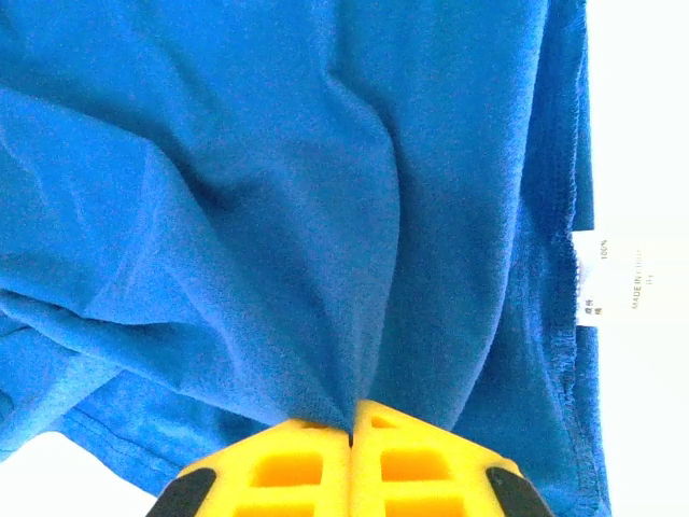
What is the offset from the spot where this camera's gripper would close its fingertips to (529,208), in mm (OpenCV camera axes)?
(63, -54, 52)

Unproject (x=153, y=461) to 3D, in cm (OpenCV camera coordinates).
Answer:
(-8.6, 9.0, 19.0)

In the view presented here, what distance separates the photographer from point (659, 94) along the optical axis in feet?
0.457

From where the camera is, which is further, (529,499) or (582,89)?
(582,89)

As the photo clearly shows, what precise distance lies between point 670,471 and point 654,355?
0.035m

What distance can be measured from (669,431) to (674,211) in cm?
7.0

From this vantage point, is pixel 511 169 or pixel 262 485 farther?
pixel 511 169

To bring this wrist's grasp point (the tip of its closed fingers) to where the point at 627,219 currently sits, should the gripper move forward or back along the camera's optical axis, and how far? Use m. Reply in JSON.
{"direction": "forward", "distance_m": 0.047}

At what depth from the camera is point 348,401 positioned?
91 millimetres

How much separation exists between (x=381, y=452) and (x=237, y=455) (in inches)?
0.92

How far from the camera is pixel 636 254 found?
0.456 feet

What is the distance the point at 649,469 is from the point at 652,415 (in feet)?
0.055

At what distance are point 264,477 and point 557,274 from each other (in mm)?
118

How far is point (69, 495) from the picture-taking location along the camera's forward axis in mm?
220

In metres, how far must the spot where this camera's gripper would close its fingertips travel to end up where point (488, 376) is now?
0.069

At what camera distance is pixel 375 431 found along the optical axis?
75 millimetres

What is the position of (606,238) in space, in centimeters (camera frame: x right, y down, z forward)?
(8.9, -0.8, 14.3)

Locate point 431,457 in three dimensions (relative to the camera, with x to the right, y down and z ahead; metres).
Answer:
(0.015, 0.033, 0.071)

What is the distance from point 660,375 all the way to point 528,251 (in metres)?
0.056

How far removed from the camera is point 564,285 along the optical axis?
143 mm

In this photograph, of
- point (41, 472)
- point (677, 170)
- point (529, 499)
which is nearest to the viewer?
point (529, 499)

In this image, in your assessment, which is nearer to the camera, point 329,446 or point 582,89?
point 329,446

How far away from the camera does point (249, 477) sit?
0.063 m

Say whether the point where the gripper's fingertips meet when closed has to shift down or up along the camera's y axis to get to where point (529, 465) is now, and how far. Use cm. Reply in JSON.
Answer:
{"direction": "down", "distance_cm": 2.8}

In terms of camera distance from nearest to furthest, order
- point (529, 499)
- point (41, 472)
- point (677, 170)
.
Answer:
point (529, 499) → point (677, 170) → point (41, 472)

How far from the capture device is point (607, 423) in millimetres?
139

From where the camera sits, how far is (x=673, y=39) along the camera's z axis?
0.456ft
